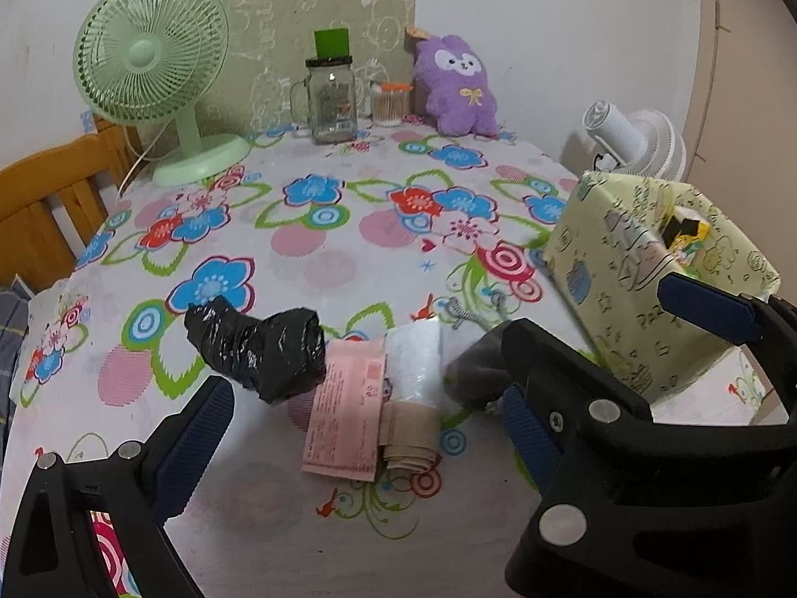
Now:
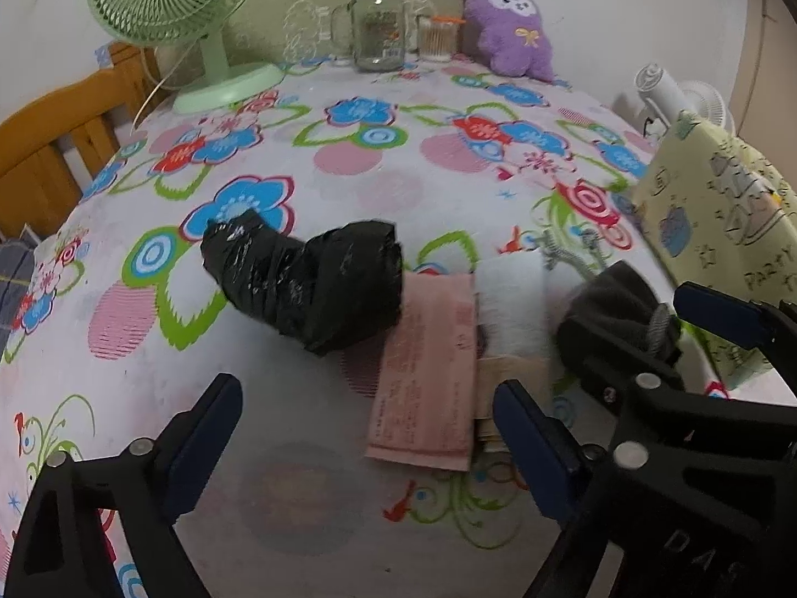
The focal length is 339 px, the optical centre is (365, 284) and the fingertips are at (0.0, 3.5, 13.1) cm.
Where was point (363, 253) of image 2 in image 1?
[294, 333]
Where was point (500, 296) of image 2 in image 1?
[400, 357]
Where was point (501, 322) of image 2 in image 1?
[400, 376]
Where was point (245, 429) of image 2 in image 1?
[220, 455]
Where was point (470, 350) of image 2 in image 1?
[376, 397]
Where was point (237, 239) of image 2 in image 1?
[210, 320]
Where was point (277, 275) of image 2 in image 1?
[239, 346]
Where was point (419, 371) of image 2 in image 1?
[338, 412]
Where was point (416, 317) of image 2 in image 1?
[338, 374]
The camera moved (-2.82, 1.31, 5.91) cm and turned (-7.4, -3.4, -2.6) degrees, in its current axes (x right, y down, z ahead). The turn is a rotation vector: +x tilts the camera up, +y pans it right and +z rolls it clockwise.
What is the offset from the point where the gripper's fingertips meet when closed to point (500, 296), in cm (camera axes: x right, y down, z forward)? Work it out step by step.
Match in image 1: (400, 357)
Lens distortion: too large to triangulate
Depth ≈ 14.5 cm
Right of the camera ≈ 6.1 cm
Down from the camera ≈ 0.5 cm
From the fingertips = (right, down, depth) - fingertips = (6.1, 0.5, 14.5) - (0.0, 3.5, 13.1) = (6.1, -3.0, 1.4) cm
Between the fingers? no
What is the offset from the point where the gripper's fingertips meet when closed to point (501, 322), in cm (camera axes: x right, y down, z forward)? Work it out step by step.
Match in image 1: (400, 376)
Lens distortion: small
Without the rotation = (400, 376) rotated by (7.4, 3.4, 2.6) degrees = (416, 333)
Disparity in x = 416 - 501 = -85 px
Pixels from centre = 416 - 365 = 51 px
Depth = (focal length · move right - pixels from centre · move ahead) / disparity = (339 · (-2.82) - 51 · 5.91) / (-85) = (-955.98 - 301.41) / (-85) = -1257.39 / (-85) = 14.8 cm
Right of the camera ≈ 6.3 cm
Down from the camera ≈ 1.8 cm
From the fingertips = (right, down, depth) - fingertips = (6.3, 1.8, 14.8) - (0.0, 3.5, 13.1) = (6.3, -1.7, 1.7) cm
Between the fingers? no
